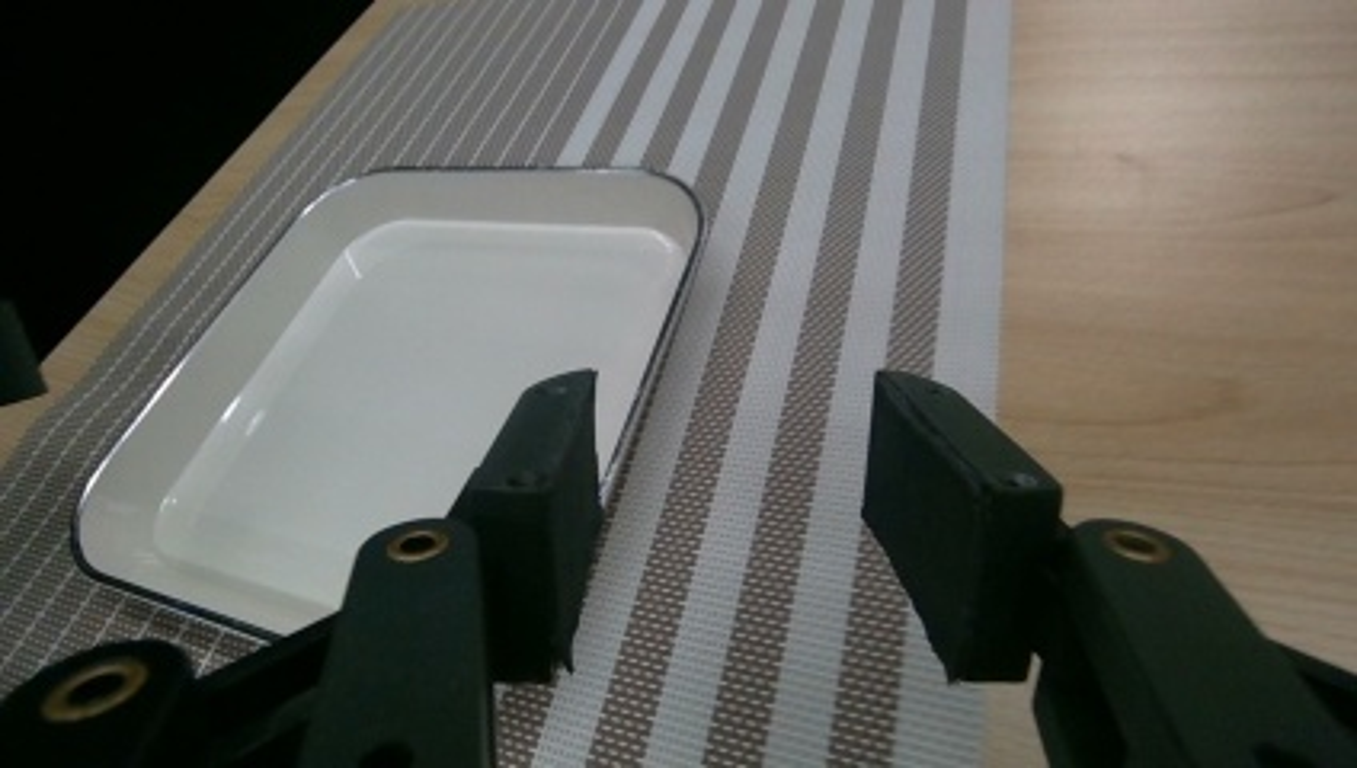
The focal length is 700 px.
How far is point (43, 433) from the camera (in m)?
0.240
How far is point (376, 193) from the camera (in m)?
0.259
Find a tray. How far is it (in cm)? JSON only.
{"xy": [417, 350], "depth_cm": 21.6}
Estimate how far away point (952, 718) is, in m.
0.126
